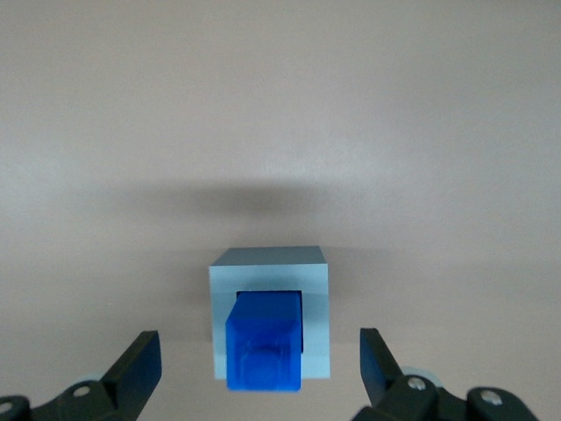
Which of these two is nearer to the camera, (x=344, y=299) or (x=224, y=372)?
(x=224, y=372)

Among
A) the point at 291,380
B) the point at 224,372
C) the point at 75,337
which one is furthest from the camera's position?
the point at 75,337

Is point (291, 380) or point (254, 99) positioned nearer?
point (291, 380)

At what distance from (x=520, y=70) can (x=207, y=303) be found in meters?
0.390

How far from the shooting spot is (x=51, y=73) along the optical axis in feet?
1.110

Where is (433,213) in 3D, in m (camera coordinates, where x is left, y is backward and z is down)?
(-0.149, -0.338, 0.003)

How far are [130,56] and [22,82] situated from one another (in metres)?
0.114

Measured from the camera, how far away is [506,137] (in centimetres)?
33.3

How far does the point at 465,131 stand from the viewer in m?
0.334

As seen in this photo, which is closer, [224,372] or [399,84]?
[224,372]

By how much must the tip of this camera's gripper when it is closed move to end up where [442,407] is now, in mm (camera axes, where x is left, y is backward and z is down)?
(-53, 63, 1)

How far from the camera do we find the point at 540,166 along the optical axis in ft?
1.095

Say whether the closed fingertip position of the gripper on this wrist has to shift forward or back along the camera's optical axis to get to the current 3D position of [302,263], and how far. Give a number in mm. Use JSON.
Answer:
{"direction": "forward", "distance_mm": 112}

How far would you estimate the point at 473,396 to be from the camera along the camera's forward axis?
3.56 inches

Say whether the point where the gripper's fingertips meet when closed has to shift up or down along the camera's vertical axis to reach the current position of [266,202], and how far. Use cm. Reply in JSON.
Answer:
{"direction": "up", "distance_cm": 6.2}

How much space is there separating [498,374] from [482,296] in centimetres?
8.4

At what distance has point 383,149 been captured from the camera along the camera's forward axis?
0.336m

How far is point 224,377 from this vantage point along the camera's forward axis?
0.269m

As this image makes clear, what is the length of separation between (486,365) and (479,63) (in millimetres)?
305

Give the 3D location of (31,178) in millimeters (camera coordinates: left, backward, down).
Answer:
(260, -344, -33)

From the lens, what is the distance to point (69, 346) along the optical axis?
35.0 cm

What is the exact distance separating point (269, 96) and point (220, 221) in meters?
0.134

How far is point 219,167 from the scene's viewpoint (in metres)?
0.340

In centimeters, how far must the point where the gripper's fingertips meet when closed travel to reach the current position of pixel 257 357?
5.3

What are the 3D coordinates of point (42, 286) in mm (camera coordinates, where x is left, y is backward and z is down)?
(252, -348, 79)

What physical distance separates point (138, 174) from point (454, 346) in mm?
367

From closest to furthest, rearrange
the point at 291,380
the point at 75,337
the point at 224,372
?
the point at 291,380
the point at 224,372
the point at 75,337
